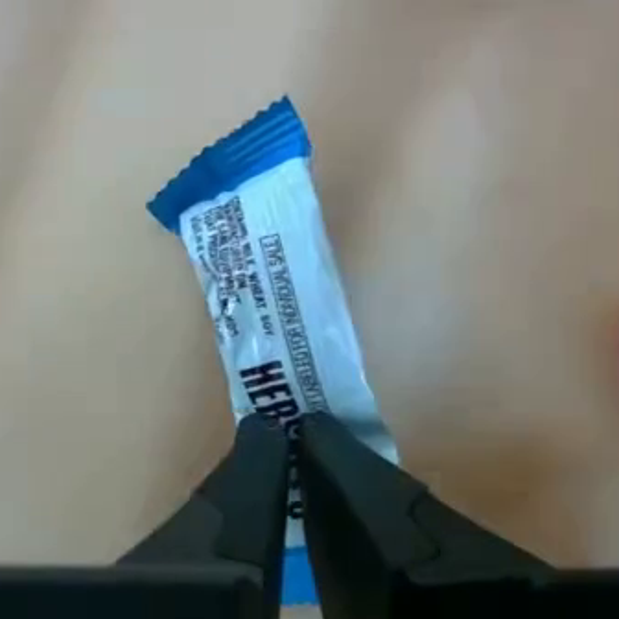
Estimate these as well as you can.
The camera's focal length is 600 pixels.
| the blue-and-white bar seen at (277, 277) left/right from fingers | 4 mm to the left |
